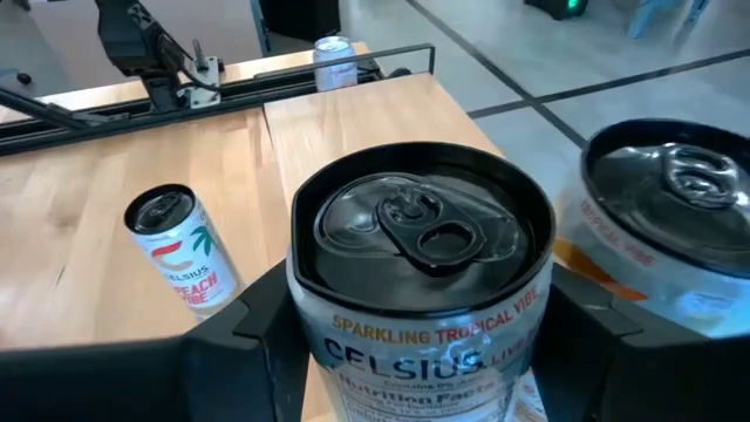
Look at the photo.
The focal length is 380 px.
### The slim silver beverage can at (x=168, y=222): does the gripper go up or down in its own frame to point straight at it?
For pointing at the slim silver beverage can at (x=168, y=222), the required vertical shift in the tool frame is down.

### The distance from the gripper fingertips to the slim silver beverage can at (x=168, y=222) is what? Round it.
Around 0.25 m to the slim silver beverage can at (x=168, y=222).

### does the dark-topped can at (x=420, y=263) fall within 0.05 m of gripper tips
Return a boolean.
True

